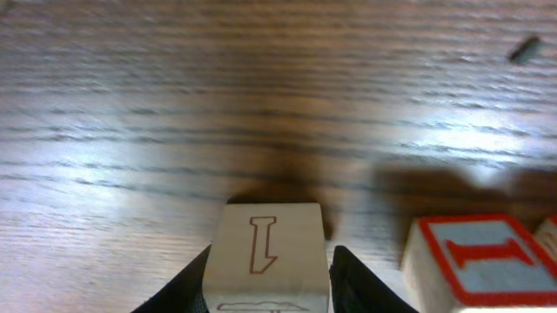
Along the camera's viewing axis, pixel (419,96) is 69 mm out.
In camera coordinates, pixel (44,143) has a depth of 81 mm.
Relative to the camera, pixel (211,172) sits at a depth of 84 mm.
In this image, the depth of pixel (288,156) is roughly 80 mm.
